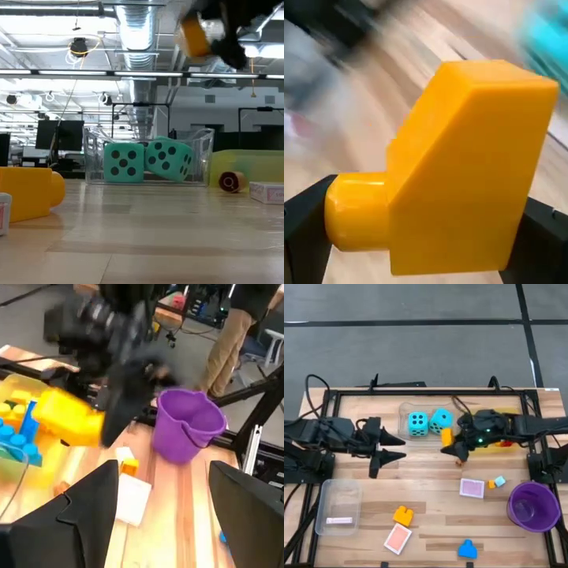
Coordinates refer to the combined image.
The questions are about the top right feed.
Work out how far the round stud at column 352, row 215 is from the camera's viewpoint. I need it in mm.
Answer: Roughly 74mm
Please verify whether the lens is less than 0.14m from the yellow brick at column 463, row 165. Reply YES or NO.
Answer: YES
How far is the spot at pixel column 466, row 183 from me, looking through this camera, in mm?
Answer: Roughly 68mm
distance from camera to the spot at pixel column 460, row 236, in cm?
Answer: Roughly 7.5cm
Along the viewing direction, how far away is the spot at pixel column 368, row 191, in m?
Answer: Roughly 0.077m
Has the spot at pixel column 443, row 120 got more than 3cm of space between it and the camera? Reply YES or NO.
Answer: YES
